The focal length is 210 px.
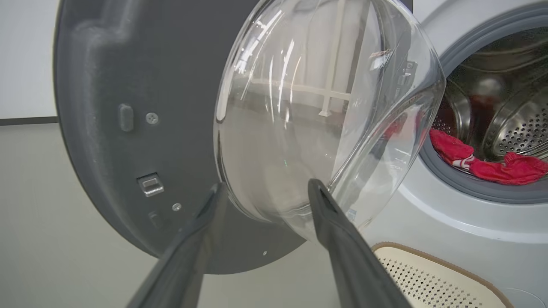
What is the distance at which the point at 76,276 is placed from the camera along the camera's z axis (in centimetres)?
45.1

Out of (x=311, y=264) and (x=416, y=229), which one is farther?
(x=311, y=264)

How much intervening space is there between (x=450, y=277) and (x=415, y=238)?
98 millimetres

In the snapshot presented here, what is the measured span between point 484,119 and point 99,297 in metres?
1.095

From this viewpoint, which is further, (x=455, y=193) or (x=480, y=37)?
(x=455, y=193)

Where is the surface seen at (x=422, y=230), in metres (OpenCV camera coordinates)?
(0.345, 0.188, 0.471)

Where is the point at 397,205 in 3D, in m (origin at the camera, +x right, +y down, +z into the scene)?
(0.292, 0.133, 0.484)

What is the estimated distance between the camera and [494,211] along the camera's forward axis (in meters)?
0.390

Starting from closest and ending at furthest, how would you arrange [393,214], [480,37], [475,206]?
[480,37]
[475,206]
[393,214]

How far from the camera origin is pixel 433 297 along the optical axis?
47.1 cm

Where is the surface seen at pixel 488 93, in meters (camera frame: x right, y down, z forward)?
(0.587, -0.154, 0.539)

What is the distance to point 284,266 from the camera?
564 millimetres

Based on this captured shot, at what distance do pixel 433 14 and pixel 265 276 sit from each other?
65.1 centimetres

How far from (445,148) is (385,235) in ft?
0.848

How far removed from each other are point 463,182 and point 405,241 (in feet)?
0.644

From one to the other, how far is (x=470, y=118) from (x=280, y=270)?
0.701 metres

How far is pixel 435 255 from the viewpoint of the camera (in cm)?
47.4

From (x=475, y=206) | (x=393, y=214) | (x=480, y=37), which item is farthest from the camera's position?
(x=393, y=214)

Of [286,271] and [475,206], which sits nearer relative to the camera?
[475,206]

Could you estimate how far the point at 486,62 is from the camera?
1.655 feet

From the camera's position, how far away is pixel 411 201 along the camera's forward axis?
46.4cm

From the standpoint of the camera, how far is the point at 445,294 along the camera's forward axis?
454mm

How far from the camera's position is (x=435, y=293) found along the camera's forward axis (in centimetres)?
46.7
